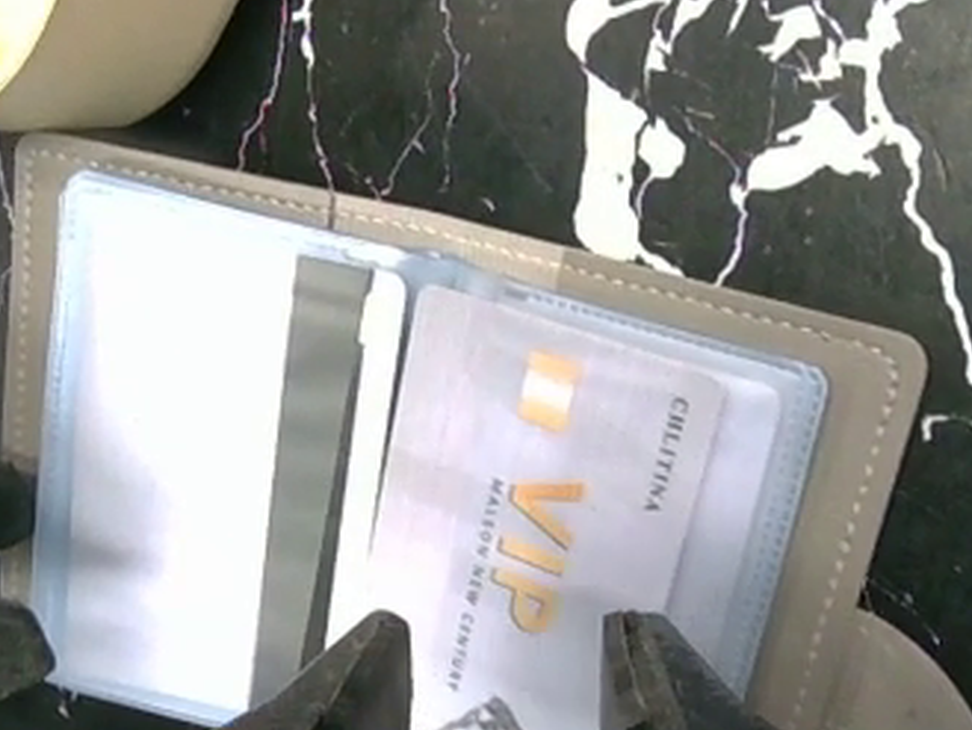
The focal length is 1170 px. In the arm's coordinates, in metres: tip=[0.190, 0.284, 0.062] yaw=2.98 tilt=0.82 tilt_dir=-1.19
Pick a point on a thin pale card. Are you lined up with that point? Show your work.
Thin pale card: at (548, 459)
Spot straight below the gripper: (619, 570)
Offset right in the image: about -0.012 m
Offset up in the image: about 0.016 m
Image right, in the arm's axes = (cos(yaw), sin(yaw)) = (cos(2.98), sin(2.98)) = (-0.987, 0.161)
Image up, in the arm's axes = (-sin(yaw), cos(yaw)) = (-0.161, -0.987)
Move = offset right * image right + offset up * image up = -0.012 * (-0.987, 0.161) + 0.016 * (-0.161, -0.987) = (0.009, -0.018) m
Goal = tip + move = (0.190, 0.284) + (0.009, -0.018) = (0.199, 0.266) m
Distance to move = sqrt(0.009^2 + (-0.018)^2) = 0.02012 m
Lined up (within 0.02 m)? 0.02012 >= 0.02, so no
